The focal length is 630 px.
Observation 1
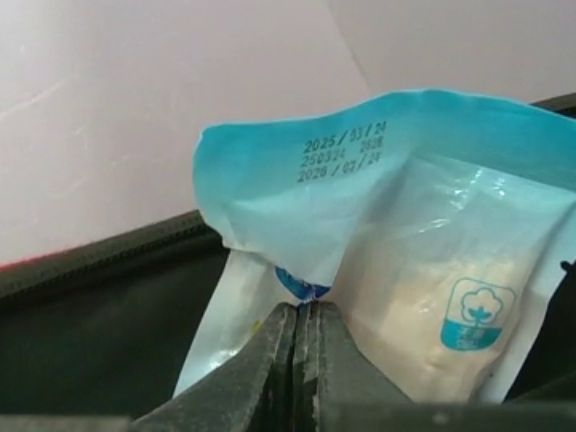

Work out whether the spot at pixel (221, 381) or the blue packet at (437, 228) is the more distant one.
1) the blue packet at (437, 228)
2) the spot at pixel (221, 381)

1

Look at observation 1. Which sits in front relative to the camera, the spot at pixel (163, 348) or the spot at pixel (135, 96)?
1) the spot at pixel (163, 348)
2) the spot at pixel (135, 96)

1

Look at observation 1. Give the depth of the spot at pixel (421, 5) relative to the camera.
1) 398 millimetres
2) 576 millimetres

2

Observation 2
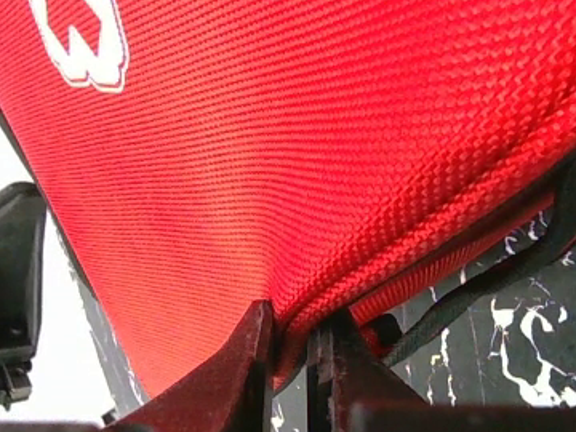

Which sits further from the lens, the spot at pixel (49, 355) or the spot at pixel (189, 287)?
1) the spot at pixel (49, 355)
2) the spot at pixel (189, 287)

1

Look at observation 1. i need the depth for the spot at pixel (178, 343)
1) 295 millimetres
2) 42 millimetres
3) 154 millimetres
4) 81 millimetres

3

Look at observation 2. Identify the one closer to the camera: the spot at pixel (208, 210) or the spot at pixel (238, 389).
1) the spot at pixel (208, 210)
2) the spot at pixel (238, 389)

2

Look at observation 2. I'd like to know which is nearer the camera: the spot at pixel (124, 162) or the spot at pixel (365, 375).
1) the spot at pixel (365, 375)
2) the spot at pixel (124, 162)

1

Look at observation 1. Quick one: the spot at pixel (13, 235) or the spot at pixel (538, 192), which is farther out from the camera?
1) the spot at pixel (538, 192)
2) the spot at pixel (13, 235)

2

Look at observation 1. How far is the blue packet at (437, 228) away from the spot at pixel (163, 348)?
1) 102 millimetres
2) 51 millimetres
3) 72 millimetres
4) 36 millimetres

3

